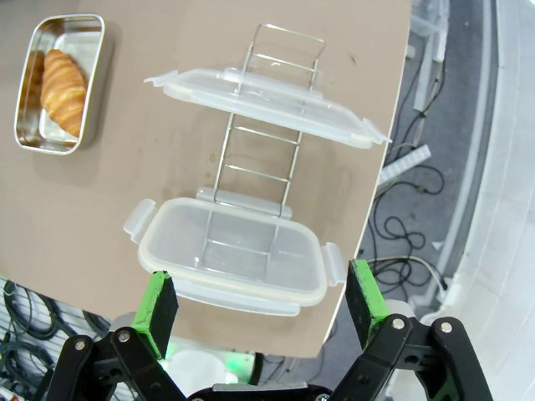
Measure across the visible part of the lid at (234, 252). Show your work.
True size ≈ 18.4 cm
Edges: (145, 232), (324, 272)
Apparent size = √((324 − 145)² + (272 − 232)²) = 183 px
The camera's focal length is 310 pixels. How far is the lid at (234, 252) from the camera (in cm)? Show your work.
Distance = focal length × true size ÷ apparent size = 310 × 18.4 ÷ 183 = 31.2 cm
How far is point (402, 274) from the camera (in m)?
1.45
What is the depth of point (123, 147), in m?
0.37
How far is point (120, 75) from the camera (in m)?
0.35
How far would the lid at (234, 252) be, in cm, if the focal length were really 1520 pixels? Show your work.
Distance = focal length × true size ÷ apparent size = 1520 × 18.4 ÷ 183 = 152.8 cm
